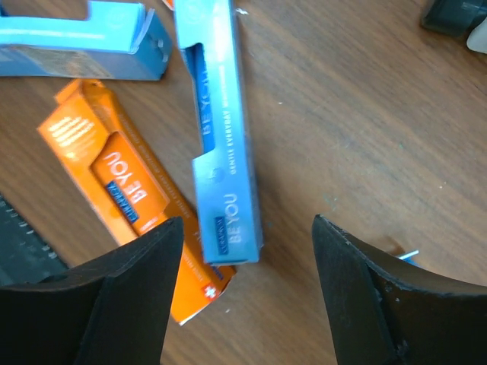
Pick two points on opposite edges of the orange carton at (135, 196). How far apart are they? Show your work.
True span ≈ 5.2 cm
Opposite edges: (102, 220), (167, 174)
Span in pixels = √((167 - 102)² + (220 - 174)²) = 80 px
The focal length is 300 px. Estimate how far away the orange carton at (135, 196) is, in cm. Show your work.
Depth = focal length × true span / span in pixels = 300 × 5.2 / 80 = 19.5 cm
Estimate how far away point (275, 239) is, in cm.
20.7
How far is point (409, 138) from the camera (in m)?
0.189
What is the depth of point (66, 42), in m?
0.173
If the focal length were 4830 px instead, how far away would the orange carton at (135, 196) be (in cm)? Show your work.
Depth = focal length × true span / span in pixels = 4830 × 5.2 / 80 = 313.9 cm
